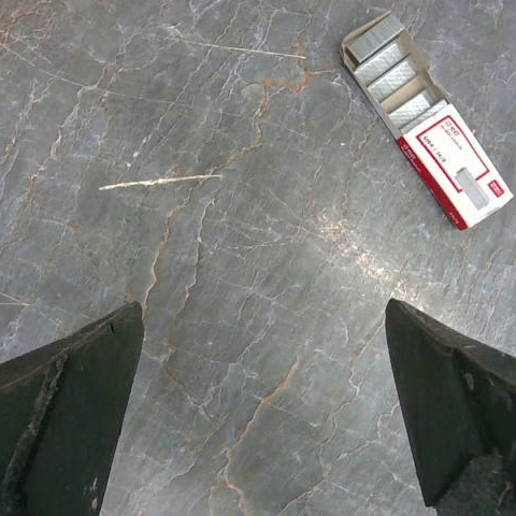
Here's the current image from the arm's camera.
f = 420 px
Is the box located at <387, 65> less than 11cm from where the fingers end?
No

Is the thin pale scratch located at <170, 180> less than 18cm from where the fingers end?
Yes

